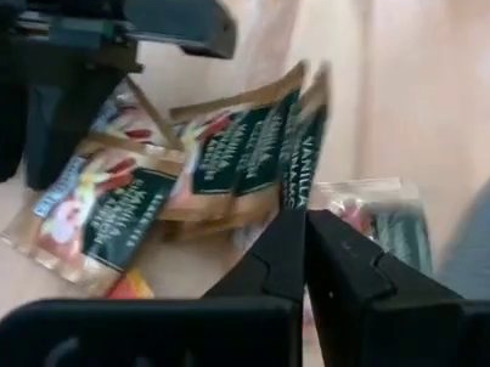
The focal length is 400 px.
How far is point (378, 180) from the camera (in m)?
0.182
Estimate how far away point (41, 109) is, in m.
0.185
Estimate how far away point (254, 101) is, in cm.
21.1
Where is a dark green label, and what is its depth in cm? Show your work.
Pixel: (125, 210)
Edges: (97, 258), (150, 170)
Apparent span = sqrt((150 - 97)^2 + (258 - 170)^2) = 103 px
True span ≈ 4.4 cm
Distance from the camera = focal length * true span / apparent span = 400 * 4.4 / 103 = 17.1 cm
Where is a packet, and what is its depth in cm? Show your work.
Pixel: (80, 231)
Edges: (52, 270), (131, 141)
Apparent span = sqrt((131 - 52)^2 + (270 - 141)^2) = 151 px
True span ≈ 6.6 cm
Distance from the camera = focal length * true span / apparent span = 400 * 6.6 / 151 = 17.5 cm
